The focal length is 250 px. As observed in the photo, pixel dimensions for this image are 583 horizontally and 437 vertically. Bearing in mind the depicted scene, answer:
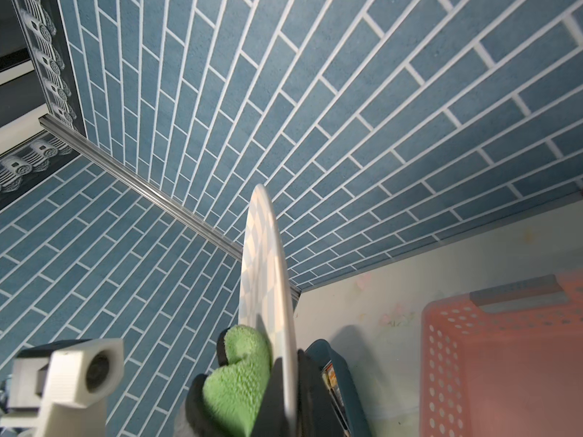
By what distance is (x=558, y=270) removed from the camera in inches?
12.86

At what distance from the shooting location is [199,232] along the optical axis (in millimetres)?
839

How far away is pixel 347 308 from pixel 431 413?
35.1cm

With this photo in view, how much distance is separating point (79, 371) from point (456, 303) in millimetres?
379

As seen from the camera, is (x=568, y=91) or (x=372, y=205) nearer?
(x=568, y=91)

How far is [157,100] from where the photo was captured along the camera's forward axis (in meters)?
0.534

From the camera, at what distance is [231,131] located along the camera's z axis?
0.527m

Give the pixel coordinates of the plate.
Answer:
[263, 260]

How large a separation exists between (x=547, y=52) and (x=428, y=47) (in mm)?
121

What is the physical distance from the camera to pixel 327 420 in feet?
0.202

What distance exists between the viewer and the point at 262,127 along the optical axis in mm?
493

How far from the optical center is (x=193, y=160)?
635 mm

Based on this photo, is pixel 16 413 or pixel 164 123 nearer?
pixel 16 413

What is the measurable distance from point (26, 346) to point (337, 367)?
2.230 feet

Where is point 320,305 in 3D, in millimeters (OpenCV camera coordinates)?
(88, 246, 734)

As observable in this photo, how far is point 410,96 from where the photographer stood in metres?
0.366

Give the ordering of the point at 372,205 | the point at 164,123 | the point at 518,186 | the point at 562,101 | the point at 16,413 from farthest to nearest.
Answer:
the point at 164,123, the point at 372,205, the point at 518,186, the point at 562,101, the point at 16,413

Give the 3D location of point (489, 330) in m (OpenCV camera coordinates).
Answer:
(0.258, 0.136, 0.319)
